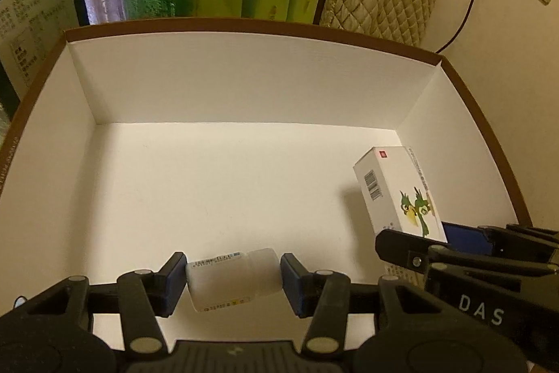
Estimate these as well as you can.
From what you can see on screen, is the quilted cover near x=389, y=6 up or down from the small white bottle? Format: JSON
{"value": "up"}

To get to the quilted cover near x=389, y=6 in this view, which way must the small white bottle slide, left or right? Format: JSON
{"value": "right"}

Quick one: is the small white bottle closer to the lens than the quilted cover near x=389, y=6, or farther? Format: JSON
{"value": "closer"}

